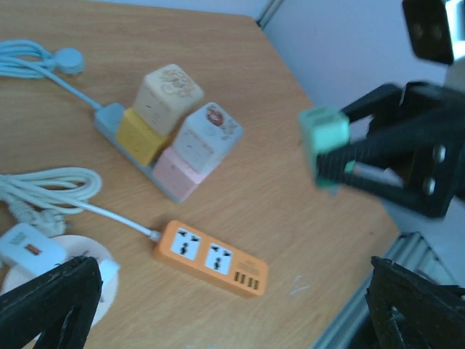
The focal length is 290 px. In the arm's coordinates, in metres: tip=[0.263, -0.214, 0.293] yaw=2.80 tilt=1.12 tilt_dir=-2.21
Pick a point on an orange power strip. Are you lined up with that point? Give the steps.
Orange power strip: at (196, 254)
Where the gripper would land if lowered vertically: (95, 329)
Error right in the picture ≈ 0.096 m
Error up in the picture ≈ 0.089 m
Picture right, in the arm's axes = (cos(yaw), sin(yaw)) = (cos(2.80), sin(2.80)) = (-0.942, 0.335)
Picture up, in the arm's axes = (-sin(yaw), cos(yaw)) = (-0.335, -0.942)
Move = error right * picture right + error up * picture up = 0.096 * (-0.942, 0.335) + 0.089 * (-0.335, -0.942) = (-0.120, -0.052) m
Target = tip + move = (0.263, -0.214) + (-0.120, -0.052) = (0.143, -0.266) m
Length of the move = sqrt((-0.120)^2 + (-0.052)^2) = 0.131 m
Lined up (within 0.02 m)? 0.131 >= 0.02, so no
